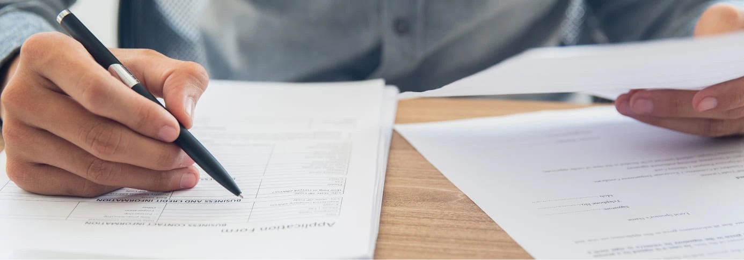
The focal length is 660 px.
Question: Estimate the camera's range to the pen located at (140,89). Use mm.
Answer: 333 millimetres.

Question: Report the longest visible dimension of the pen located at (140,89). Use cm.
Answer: 13.2 centimetres.

